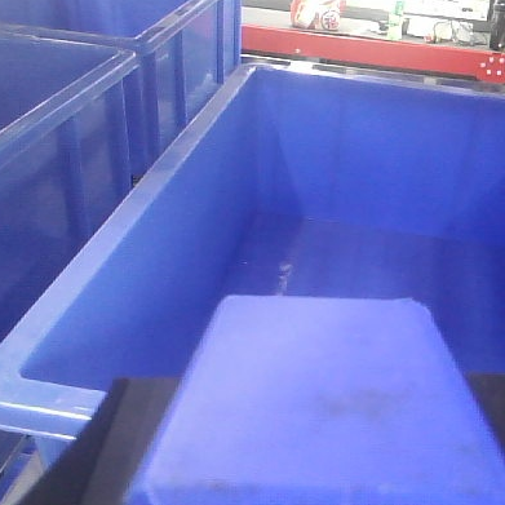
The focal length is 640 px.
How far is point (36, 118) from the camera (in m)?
0.51
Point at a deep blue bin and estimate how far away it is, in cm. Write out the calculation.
Pixel: (326, 446)
Opposite edges: (156, 435), (492, 435)
Span in pixels = 492 - 156 = 336 px
Actual span ≈ 3.8 cm
Depth = focal length × actual span / span in pixels = 640 × 3.8 / 336 = 7.2 cm
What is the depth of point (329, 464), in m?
0.07
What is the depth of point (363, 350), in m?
0.09
